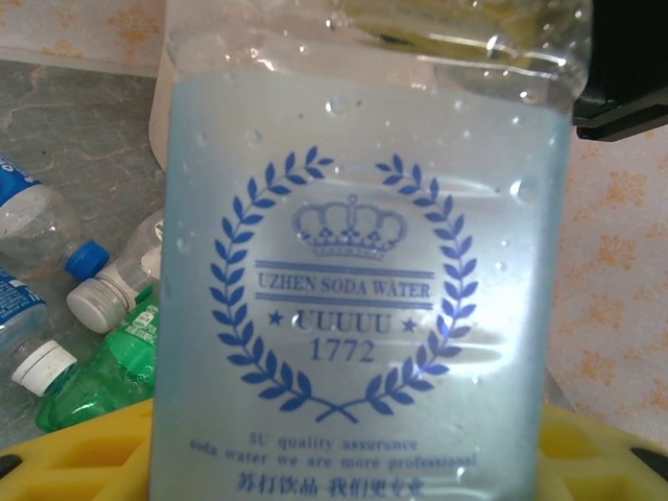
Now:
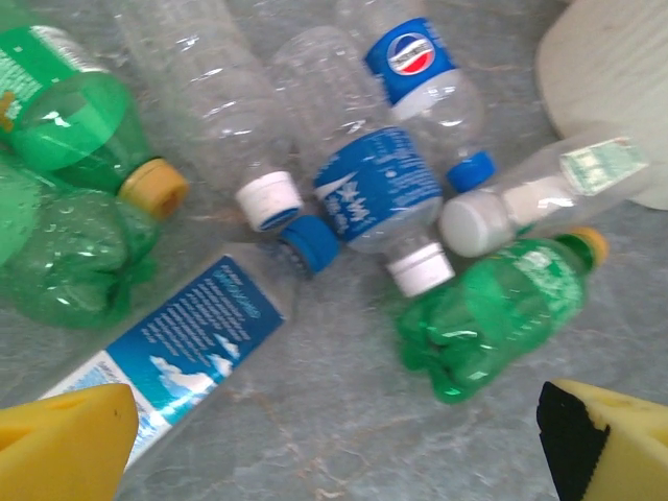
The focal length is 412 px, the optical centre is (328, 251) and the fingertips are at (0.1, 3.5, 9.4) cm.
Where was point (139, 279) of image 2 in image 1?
out of view
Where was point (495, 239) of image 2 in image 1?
[113, 314]
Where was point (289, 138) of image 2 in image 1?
out of view
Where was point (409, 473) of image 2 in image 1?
out of view
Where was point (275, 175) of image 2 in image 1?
out of view
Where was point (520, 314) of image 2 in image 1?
[135, 367]
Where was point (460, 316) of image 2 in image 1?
[76, 397]
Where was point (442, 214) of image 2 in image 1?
[67, 306]
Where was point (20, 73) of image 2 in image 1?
out of view
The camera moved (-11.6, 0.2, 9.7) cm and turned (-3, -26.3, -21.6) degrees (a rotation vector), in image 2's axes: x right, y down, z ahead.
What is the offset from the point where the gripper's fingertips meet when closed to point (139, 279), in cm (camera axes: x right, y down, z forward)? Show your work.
Same point in image 1: out of view, so can't triangulate
Depth by eye ≈ 19.4 cm
Right of the camera = (x - centre x) * depth / focal length = (139 - 328) * 19.4 / 412 = -8.9 cm
Down from the camera = (y - centre y) * depth / focal length = (279 - 251) * 19.4 / 412 = 1.3 cm
From the fingertips = (right, down, depth) - fingertips = (-8.9, 1.3, 19.4) - (0.1, 3.5, 9.4) = (-9.0, -2.2, 10.0) cm
Between the fingers? no
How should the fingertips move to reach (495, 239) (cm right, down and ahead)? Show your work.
Same point in image 1: (113, 314)
Lens distortion: small
Without the rotation = (113, 314) rotated by (3, 26.3, 21.6) degrees = (312, 246)
Parallax in x = 312 - 495 = -183 px
Pixels from centre = 312 - 328 = -16 px
Depth = (focal length * move right - pixels from centre * move ahead) / parallax = (412 * (-11.6) - (-16) * 9.7) / (-183) = (-4779.2 - (-155.2)) / (-183) = -4624 / (-183) = 25.3 cm
Right of the camera = (x - centre x) * depth / focal length = (495 - 328) * 25.3 / 412 = 10.3 cm
Down from the camera = (y - centre y) * depth / focal length = (239 - 251) * 25.3 / 412 = -0.7 cm
From the fingertips = (right, down, depth) - fingertips = (10.3, -0.7, 25.3) - (0.1, 3.5, 9.4) = (10.2, -4.2, 15.9) cm
Between the fingers? no
